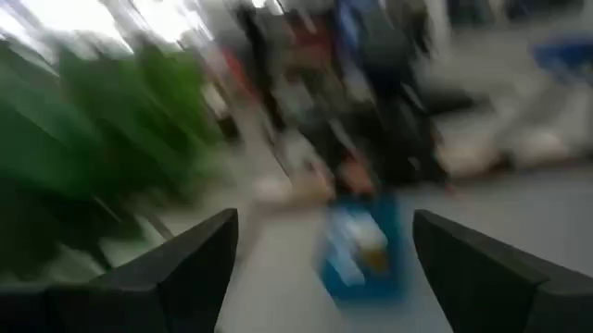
fingers to the teal bin @ column 359, row 249 how far
Give it in cm. No need to be exact. Tell me briefly.
Close to 41 cm.

